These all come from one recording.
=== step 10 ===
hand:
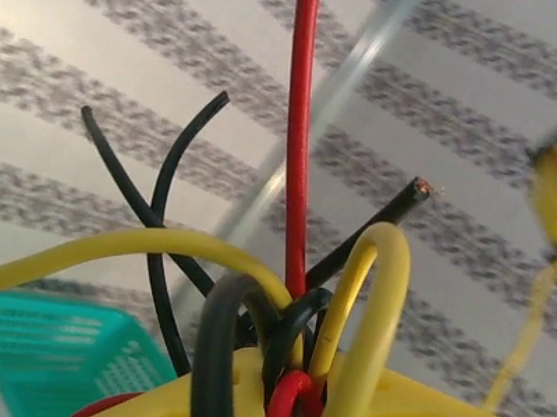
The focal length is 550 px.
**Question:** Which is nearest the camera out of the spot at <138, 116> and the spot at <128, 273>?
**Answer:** spot at <138, 116>

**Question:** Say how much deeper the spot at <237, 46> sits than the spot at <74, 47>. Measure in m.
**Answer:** 0.151

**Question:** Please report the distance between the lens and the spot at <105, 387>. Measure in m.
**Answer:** 0.758

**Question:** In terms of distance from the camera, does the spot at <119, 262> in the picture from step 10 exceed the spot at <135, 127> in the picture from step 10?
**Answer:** Yes

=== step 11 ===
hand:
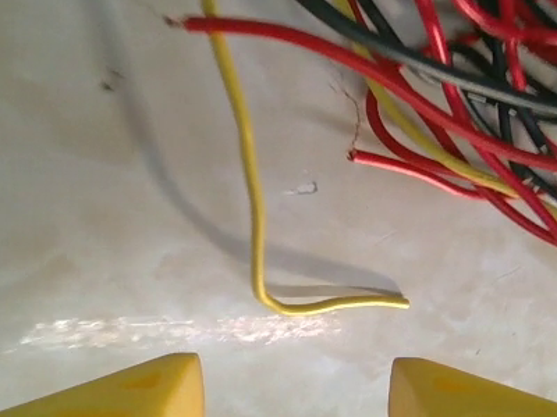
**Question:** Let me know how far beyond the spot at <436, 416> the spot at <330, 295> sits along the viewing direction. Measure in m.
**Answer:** 0.089

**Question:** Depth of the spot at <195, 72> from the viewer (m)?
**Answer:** 0.129

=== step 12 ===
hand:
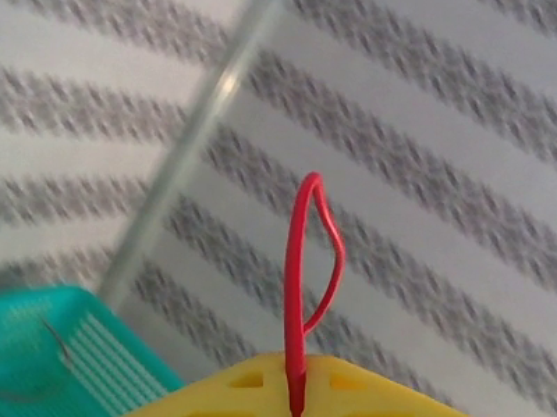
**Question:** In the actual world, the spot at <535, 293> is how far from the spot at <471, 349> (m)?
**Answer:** 0.113

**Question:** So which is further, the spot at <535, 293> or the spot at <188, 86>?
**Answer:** spot at <188, 86>

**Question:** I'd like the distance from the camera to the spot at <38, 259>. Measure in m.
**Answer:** 0.776

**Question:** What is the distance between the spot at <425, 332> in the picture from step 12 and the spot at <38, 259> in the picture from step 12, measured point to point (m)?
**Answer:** 0.549

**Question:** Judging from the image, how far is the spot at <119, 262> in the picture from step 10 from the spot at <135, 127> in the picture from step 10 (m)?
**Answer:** 0.226

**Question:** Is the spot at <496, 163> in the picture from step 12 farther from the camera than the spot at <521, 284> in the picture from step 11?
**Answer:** Yes

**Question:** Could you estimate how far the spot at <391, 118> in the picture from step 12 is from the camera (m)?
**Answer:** 0.753

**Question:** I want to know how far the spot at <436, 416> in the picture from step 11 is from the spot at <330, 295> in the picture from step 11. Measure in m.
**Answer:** 0.089

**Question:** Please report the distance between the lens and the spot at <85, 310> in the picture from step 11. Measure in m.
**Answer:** 0.132

